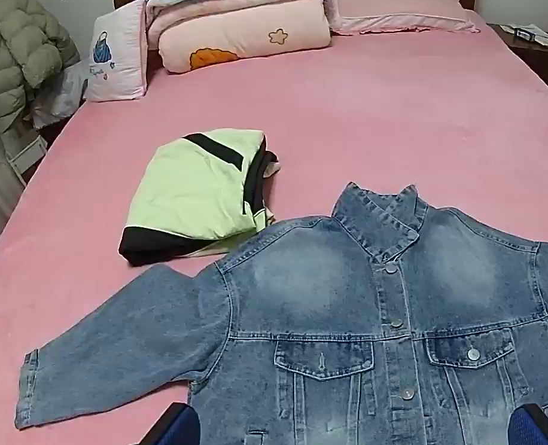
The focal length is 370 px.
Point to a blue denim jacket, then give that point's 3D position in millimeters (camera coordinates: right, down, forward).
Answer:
[370,376], at (118, 190, 417)

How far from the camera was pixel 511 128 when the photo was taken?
0.752 m

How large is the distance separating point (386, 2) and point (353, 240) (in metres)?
1.301

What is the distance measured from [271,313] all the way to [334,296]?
94 mm

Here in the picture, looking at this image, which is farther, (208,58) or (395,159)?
(208,58)

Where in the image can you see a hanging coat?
(23, 47)

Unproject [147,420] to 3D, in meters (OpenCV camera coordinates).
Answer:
(-0.190, 0.259, 0.439)

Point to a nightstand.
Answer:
[541, 52]

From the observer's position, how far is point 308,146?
803 mm

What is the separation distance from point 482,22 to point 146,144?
4.952ft

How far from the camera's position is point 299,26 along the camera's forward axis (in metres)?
1.189

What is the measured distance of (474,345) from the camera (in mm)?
413

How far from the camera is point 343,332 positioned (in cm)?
47.0

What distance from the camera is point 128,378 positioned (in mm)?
485

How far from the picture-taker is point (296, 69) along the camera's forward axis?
1143 mm

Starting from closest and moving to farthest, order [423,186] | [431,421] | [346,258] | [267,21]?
[431,421] < [346,258] < [423,186] < [267,21]

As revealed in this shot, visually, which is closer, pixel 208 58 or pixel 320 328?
pixel 320 328

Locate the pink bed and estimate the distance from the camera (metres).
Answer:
(412, 137), 0.773 metres

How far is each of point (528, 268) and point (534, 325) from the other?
0.369 feet

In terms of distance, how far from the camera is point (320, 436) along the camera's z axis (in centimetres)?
36.6

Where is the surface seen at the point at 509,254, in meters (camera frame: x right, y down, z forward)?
(0.375, 0.038, 0.506)
